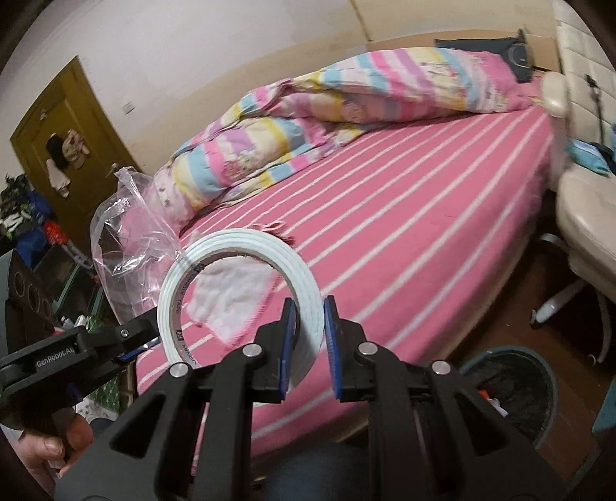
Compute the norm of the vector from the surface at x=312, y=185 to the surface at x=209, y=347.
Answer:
It comes to 462 mm.
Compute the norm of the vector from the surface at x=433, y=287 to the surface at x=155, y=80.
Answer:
It comes to 1989 mm.
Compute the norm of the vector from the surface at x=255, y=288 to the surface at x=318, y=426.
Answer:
It comes to 247 mm.
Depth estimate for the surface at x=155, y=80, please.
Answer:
Depth: 1126 mm.
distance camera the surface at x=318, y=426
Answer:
Close to 277 mm.
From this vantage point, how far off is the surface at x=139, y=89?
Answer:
I'd say 1095 mm.
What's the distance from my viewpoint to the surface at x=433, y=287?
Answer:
322 mm or so.
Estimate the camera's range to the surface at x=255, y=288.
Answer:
Roughly 384 mm from the viewpoint.
